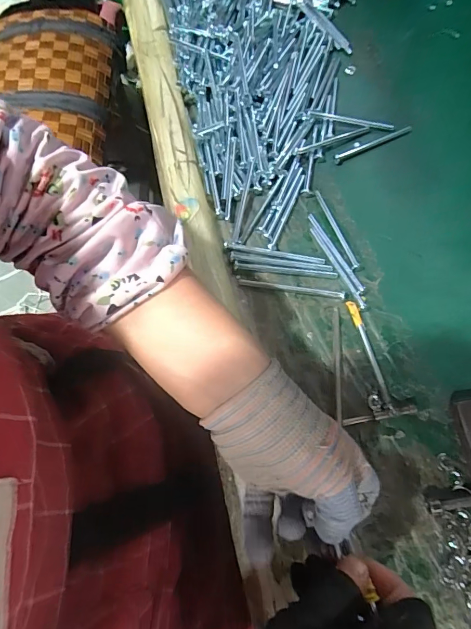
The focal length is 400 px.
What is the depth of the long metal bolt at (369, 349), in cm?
36.1
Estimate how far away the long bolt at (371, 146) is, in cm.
45.1
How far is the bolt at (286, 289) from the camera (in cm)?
38.6
